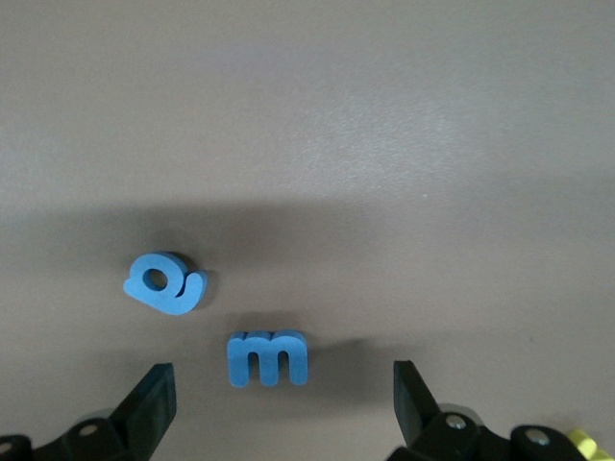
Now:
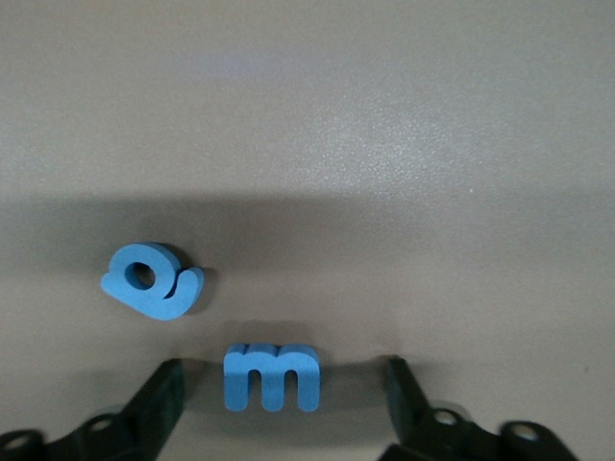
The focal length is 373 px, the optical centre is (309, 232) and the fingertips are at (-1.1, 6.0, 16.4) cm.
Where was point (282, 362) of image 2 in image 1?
[275, 345]
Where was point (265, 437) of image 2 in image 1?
[265, 407]
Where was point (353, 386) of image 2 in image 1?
[337, 362]
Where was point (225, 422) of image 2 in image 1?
[231, 395]
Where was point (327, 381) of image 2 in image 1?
[314, 359]
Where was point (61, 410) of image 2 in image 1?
[93, 389]
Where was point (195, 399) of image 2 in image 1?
[205, 377]
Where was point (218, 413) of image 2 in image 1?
[225, 388]
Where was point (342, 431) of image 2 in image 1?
[330, 401]
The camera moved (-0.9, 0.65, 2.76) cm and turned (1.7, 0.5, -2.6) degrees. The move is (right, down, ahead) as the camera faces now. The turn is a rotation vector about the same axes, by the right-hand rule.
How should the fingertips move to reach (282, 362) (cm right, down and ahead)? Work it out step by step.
Same point in image 1: (275, 345)
Lens distortion: small
Corrected for the turn = (275, 345) rotated by (-1.7, -0.5, 2.6) degrees = (266, 356)
Disparity in x = 266 - 282 = -16 px
Pixels from centre = 266 - 309 = -43 px
Depth = (focal length × move right - pixels from centre × move ahead) / disparity = (373 × (-0.9) - (-43) × 2.76) / (-16) = (-335.7 - (-118.68)) / (-16) = -217.02 / (-16) = 13.6 cm
Right of the camera = (x - centre x) × depth / focal length = (282 - 309) × 13.6 / 373 = -1.0 cm
Down from the camera = (y - centre y) × depth / focal length = (362 - 232) × 13.6 / 373 = 4.7 cm
From the fingertips = (right, down, depth) - fingertips = (-1.0, 4.7, 13.6) - (-1.1, 6.0, 16.4) = (0.1, -1.3, -2.8) cm
Would closing now pinch that exact spot? maybe
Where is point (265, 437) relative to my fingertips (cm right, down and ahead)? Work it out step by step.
Same point in image 1: (265, 407)
Lens distortion: small
Corrected for the turn = (265, 407) rotated by (-1.7, -0.5, 2.6) degrees = (253, 419)
Disparity in y = 419 - 437 = -18 px
Pixels from centre = 419 - 232 = 187 px
Depth = (focal length × move down - pixels from centre × move ahead) / disparity = (373 × 0.65 - 187 × 2.76) / (-18) = (242.45 - 516.12) / (-18) = -273.67 / (-18) = 15.2 cm
Right of the camera = (x - centre x) × depth / focal length = (265 - 309) × 15.2 / 373 = -1.8 cm
Down from the camera = (y - centre y) × depth / focal length = (437 - 232) × 15.2 / 373 = 8.4 cm
From the fingertips = (right, down, depth) - fingertips = (-1.8, 8.4, 15.2) - (-1.1, 6.0, 16.4) = (-0.7, 2.4, -1.2) cm
Would closing now pinch that exact spot? no
